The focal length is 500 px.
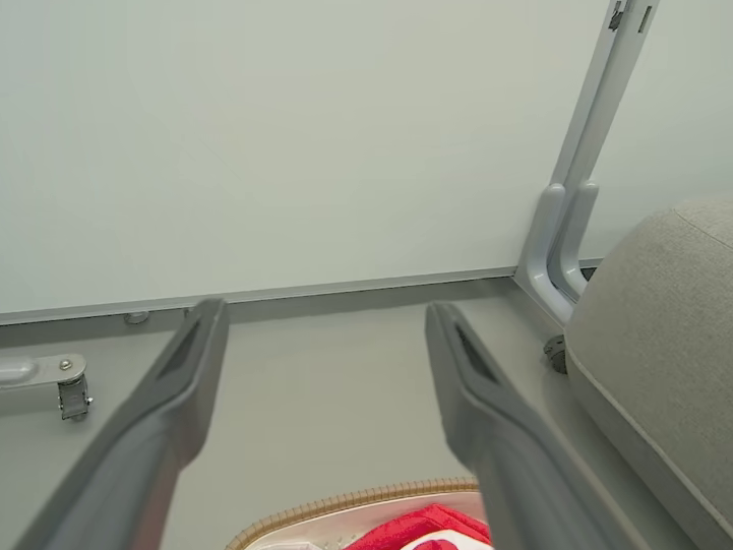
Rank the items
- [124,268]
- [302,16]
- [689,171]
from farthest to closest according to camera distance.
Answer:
[689,171] → [124,268] → [302,16]

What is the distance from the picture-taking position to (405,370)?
0.817 meters

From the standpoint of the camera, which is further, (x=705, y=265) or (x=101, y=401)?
(x=101, y=401)

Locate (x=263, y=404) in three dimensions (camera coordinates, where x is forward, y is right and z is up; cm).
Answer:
(72.1, -15.5, -19.5)

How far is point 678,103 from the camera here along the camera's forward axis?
0.878m

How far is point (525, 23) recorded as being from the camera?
2.372 feet

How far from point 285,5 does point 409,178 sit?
30.0 centimetres

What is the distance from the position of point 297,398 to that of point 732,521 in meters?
0.534

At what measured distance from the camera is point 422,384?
0.796 m

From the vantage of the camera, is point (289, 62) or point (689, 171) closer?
point (289, 62)

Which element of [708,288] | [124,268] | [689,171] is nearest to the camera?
[708,288]

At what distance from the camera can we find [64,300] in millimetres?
719

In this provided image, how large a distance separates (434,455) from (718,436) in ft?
1.051

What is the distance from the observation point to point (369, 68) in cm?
68.8

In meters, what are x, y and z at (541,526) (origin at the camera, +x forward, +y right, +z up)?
(0.071, 0.026, -0.037)

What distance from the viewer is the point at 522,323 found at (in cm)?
94.4

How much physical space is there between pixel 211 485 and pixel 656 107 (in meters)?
0.901

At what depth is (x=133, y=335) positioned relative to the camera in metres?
0.810

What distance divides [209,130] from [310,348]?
1.257 feet

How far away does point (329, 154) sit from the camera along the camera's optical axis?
733 millimetres

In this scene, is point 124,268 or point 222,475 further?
point 124,268

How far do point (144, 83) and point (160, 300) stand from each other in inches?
12.97

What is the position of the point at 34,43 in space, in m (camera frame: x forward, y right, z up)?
(0.546, -0.382, 0.270)
